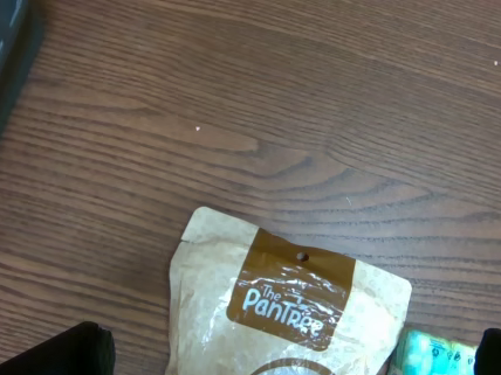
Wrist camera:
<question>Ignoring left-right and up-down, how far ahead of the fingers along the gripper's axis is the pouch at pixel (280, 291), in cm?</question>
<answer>It's 11.5 centimeters.</answer>
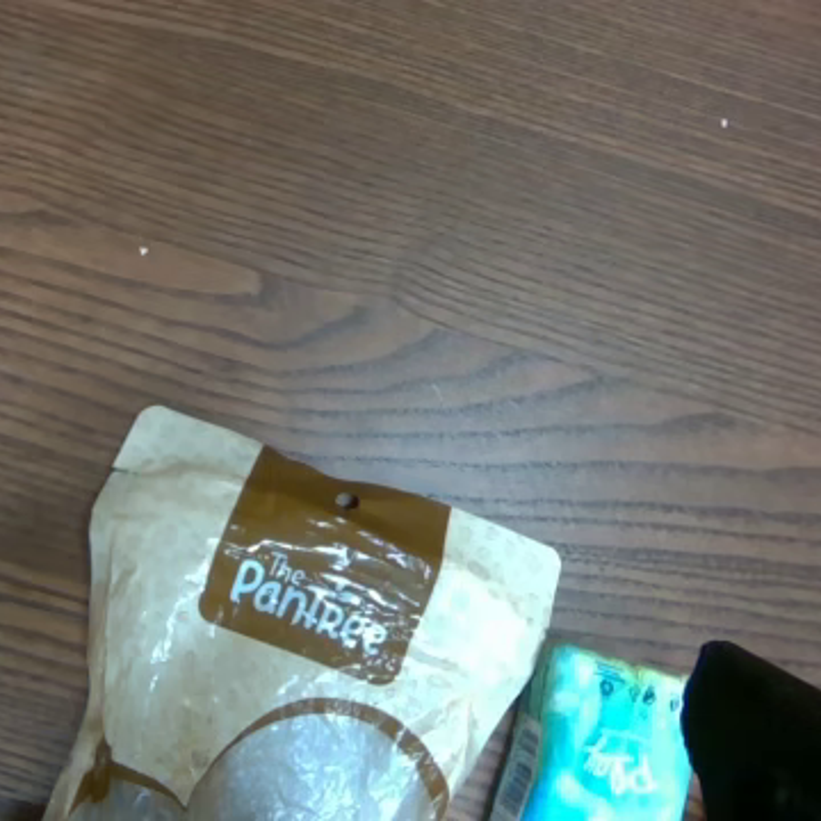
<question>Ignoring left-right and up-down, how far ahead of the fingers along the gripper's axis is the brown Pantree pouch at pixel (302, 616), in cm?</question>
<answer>It's 10.6 centimeters.</answer>
